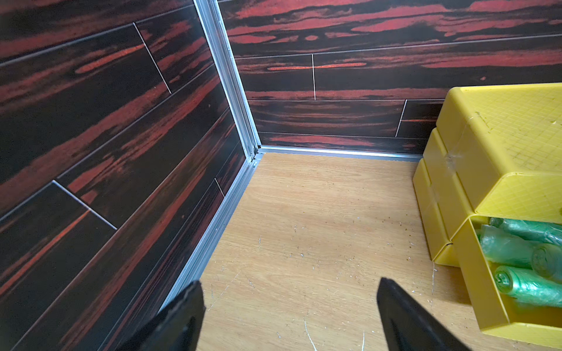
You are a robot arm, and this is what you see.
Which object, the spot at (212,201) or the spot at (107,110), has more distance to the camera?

spot at (212,201)

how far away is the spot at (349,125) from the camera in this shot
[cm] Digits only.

56.0

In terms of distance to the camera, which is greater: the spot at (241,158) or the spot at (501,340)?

spot at (241,158)

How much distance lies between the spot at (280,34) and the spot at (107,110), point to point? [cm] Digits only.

36.3

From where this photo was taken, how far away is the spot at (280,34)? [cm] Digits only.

44.5

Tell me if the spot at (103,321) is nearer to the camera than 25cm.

no

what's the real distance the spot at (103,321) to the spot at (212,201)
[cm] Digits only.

29.0

